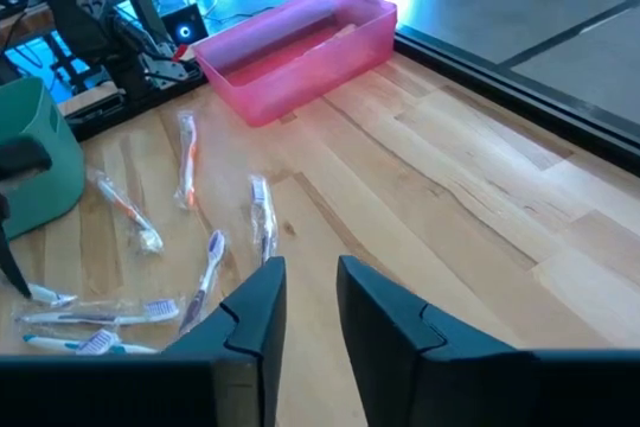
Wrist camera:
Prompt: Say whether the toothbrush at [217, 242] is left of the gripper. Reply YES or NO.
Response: YES

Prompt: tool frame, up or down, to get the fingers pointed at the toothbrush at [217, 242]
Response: The gripper should go down.

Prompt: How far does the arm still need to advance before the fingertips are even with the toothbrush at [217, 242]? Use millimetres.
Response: 254 mm more.

